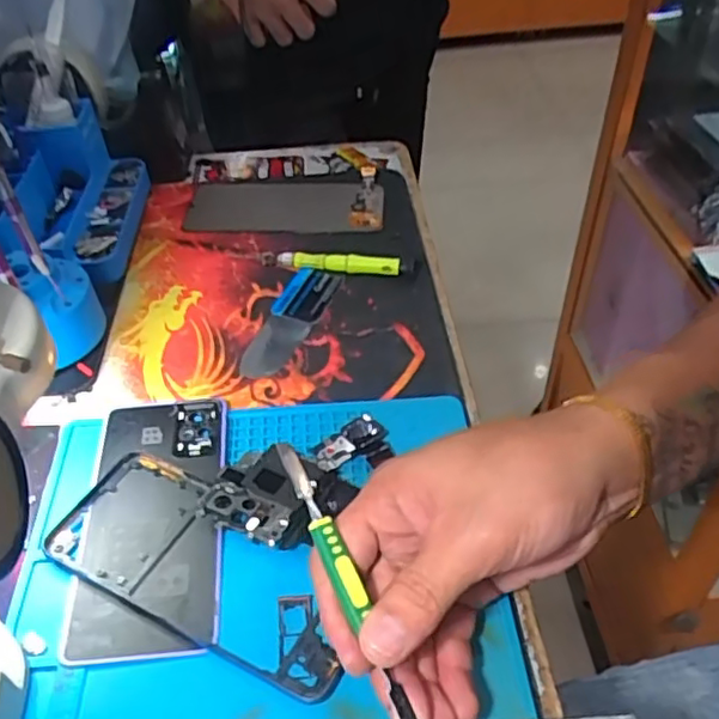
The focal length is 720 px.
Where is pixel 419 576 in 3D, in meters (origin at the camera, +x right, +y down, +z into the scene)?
(0.022, 0.079, 0.257)

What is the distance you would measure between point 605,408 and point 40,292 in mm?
317

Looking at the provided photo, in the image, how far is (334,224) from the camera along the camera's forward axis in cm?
56.4

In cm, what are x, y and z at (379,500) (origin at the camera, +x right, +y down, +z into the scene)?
(0.8, 5.6, 27.9)

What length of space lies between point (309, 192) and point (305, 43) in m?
0.202

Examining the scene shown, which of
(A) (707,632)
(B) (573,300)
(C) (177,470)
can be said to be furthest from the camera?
(B) (573,300)

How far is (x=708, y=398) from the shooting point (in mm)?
314

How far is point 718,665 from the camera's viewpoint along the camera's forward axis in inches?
17.65

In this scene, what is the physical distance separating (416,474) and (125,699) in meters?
0.157

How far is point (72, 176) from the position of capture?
54.2 cm

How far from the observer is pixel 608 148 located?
2.850 ft

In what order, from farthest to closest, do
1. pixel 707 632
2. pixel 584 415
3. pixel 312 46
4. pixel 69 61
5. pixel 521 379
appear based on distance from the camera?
pixel 521 379 > pixel 707 632 > pixel 312 46 > pixel 69 61 > pixel 584 415

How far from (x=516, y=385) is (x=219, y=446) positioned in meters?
1.168

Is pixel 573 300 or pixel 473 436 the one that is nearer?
pixel 473 436

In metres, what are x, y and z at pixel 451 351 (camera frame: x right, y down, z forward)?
(0.058, -0.005, 0.458)

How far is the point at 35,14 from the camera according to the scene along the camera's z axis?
0.627 m

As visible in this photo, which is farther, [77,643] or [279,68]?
[279,68]

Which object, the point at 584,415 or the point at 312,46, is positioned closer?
the point at 584,415

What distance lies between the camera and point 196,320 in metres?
0.483

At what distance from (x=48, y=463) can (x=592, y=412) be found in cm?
28.9

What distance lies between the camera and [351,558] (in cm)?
27.2

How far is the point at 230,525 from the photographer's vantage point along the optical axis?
1.131ft

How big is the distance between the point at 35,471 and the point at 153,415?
2.75 inches
